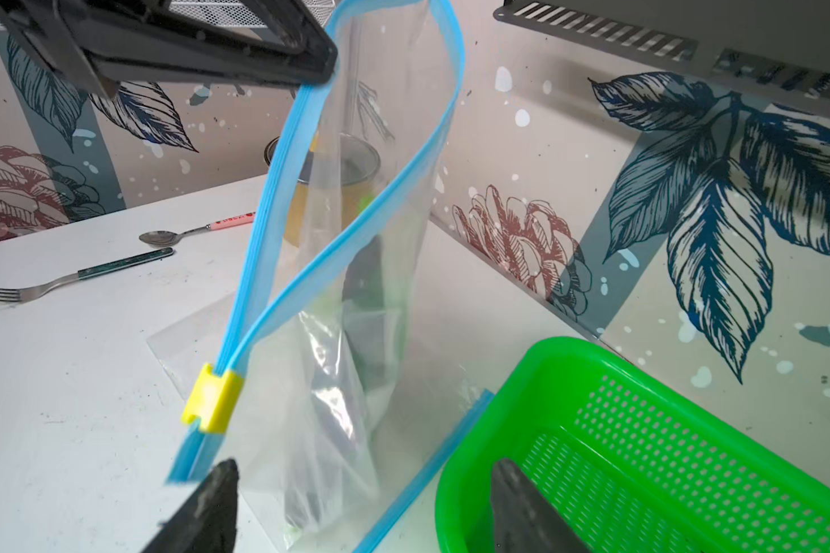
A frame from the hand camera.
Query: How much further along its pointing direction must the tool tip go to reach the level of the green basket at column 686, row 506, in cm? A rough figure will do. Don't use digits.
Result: seventeen centimetres
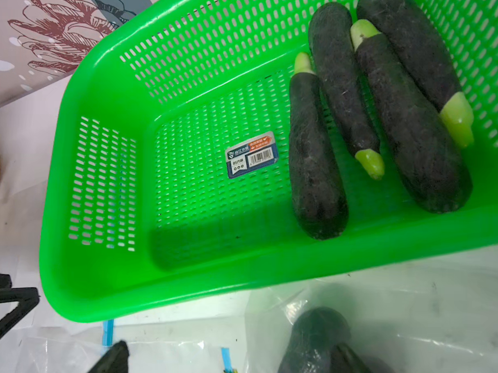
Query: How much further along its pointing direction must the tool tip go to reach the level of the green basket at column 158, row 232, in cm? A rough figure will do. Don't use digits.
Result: twenty centimetres
